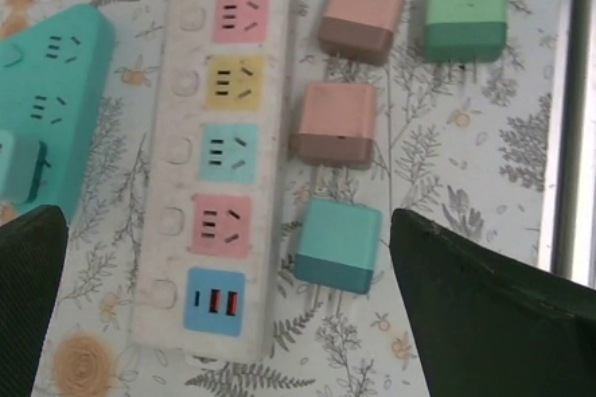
From the teal plug @ 338,248 to the white power strip @ 206,275 it is 7.5 cm.
The teal plug @ 338,248 has a width of 4.0 cm.
From the lens, the white power strip @ 206,275 is about 29.7 cm away.
